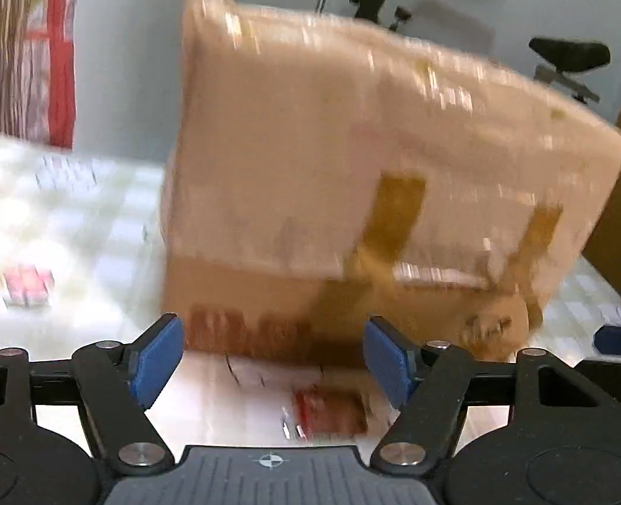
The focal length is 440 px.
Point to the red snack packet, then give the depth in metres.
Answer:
[328, 414], 0.294 metres

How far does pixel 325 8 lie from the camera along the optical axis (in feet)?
5.241

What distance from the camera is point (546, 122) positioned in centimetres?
22.3

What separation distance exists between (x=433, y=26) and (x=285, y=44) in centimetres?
148.8

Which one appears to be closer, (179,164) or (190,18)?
(190,18)

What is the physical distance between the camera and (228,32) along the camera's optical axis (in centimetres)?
18.0

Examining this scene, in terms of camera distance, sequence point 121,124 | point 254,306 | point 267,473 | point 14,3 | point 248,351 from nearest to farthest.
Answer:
point 267,473 → point 254,306 → point 248,351 → point 14,3 → point 121,124

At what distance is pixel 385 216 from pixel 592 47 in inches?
41.49

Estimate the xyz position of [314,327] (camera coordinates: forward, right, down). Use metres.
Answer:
(0.294, 0.003, 0.050)

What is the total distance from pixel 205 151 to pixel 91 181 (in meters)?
0.308

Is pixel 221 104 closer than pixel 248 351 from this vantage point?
Yes

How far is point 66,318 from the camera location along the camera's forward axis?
0.295 metres

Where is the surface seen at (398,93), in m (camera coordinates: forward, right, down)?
(0.203, 0.044, -0.076)

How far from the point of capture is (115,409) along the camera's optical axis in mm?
70

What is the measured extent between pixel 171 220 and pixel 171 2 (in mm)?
1157

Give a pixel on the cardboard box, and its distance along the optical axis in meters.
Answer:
[375, 186], 0.233 meters

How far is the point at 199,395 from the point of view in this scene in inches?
11.04

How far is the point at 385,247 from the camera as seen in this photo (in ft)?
0.843

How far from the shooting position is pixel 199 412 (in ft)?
0.888
